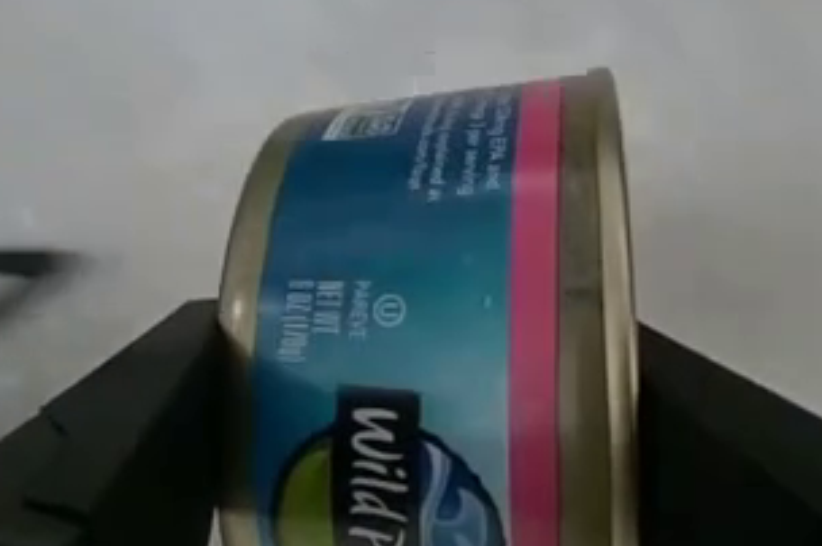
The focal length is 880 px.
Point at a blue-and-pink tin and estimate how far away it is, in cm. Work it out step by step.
Pixel: (436, 398)
Endpoints: (235, 379), (637, 375)
Apparent size = sqrt((637 - 235)**2 + (379 - 375)**2) = 402 px
Real size ~ 4.0 cm
Depth = focal length * real size / apparent size = 880 * 4.0 / 402 = 8.8 cm
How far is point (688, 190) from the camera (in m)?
0.24
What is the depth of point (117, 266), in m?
0.32
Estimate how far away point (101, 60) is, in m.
0.32
